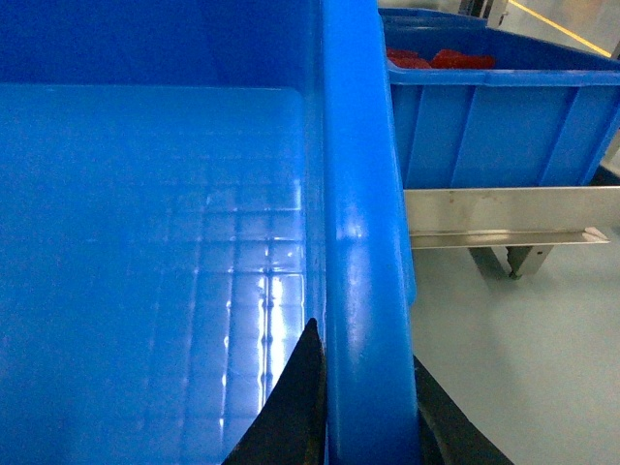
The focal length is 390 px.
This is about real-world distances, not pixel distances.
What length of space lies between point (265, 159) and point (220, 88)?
0.069 m

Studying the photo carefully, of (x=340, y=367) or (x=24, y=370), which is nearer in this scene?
(x=340, y=367)

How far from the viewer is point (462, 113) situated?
486mm

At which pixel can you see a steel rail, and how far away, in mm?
(504, 218), 589 mm

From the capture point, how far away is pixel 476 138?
0.510m

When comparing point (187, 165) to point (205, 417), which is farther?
point (187, 165)

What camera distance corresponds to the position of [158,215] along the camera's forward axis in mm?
256

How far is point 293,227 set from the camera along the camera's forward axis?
259mm

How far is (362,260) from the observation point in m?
0.080

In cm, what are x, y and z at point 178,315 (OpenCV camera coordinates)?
(-8.2, 4.4, 22.9)

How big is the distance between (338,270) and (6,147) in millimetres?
308

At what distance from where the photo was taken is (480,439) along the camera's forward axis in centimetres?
6.3

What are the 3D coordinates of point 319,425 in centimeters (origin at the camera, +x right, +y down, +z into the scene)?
(0.0, 3.2, 6.7)

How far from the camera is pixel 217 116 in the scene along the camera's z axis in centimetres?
28.8

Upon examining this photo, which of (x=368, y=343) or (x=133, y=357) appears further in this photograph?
(x=133, y=357)

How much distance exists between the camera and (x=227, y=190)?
26.9cm

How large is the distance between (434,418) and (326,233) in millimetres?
41

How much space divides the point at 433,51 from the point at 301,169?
33.05 inches
